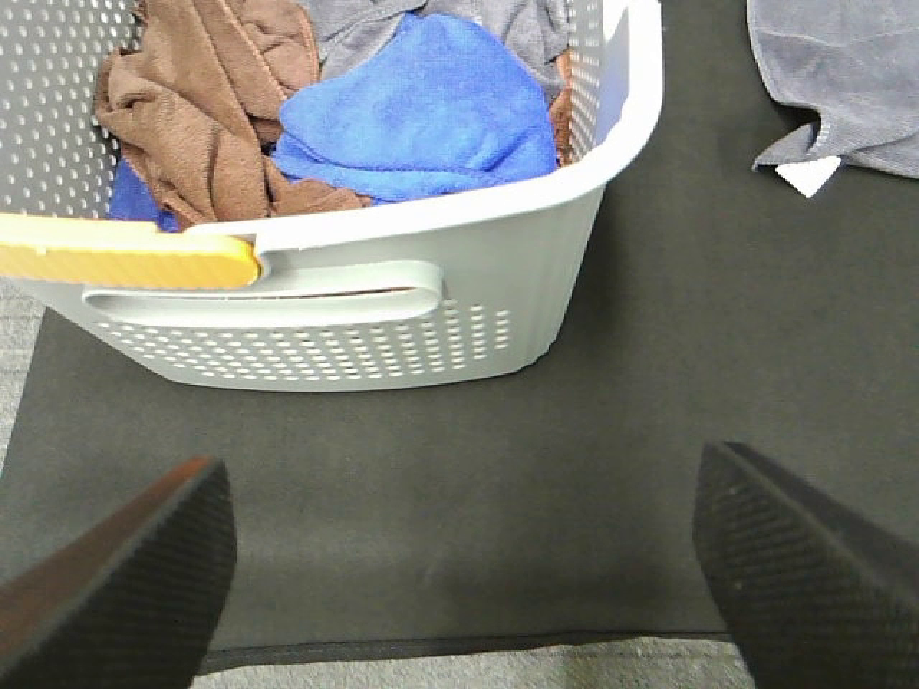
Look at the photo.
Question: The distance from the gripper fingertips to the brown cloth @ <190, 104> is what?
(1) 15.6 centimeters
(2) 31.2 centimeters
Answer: 2

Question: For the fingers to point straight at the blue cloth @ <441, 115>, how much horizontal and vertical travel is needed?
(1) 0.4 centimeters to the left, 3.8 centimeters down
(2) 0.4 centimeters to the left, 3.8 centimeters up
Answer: 2

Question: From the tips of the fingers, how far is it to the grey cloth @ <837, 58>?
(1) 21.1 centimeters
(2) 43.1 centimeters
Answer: 2

